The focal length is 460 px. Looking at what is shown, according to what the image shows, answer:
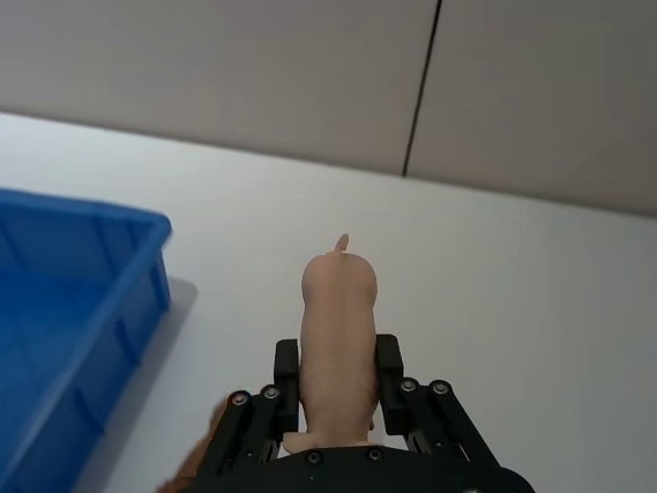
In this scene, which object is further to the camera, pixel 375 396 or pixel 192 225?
pixel 192 225

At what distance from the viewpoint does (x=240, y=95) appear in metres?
0.46

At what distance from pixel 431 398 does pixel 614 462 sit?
0.20 m

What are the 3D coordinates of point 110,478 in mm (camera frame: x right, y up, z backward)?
(-117, -124, -242)

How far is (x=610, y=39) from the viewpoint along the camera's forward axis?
365 millimetres

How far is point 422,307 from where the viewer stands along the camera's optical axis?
0.35 metres

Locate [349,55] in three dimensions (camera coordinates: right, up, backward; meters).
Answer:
(0.019, 0.176, -0.416)

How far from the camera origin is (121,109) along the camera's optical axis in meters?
0.50

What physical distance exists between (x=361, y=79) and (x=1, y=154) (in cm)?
37.7

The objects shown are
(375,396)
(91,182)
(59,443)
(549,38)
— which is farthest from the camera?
(91,182)

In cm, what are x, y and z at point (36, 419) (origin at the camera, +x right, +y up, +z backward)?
(-12.5, -7.4, -19.3)

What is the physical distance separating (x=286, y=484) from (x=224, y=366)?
0.20 meters

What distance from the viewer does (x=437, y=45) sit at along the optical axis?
0.40 meters

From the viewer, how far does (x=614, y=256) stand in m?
0.40

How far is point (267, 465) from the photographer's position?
0.374 feet

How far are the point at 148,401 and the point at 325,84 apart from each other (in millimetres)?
317

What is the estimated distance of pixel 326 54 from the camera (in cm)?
41.9

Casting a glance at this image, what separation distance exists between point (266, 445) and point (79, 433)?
15.4cm

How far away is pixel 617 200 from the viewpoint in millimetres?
456

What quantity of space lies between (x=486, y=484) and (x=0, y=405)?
0.28m

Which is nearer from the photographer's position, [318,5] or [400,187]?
[318,5]

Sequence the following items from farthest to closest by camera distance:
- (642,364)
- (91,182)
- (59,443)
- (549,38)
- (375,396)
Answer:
(91,182), (549,38), (642,364), (59,443), (375,396)

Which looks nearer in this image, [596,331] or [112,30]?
[596,331]
